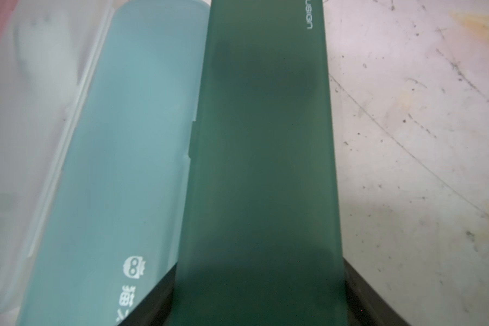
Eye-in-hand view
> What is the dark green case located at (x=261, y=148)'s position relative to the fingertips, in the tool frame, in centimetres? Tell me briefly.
0 cm to the right, 5 cm up and 2 cm forward in the gripper frame.
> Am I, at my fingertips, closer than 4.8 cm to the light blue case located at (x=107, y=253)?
no
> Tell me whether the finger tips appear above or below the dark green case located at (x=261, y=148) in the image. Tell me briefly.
In the image, the finger tips are below the dark green case located at (x=261, y=148).
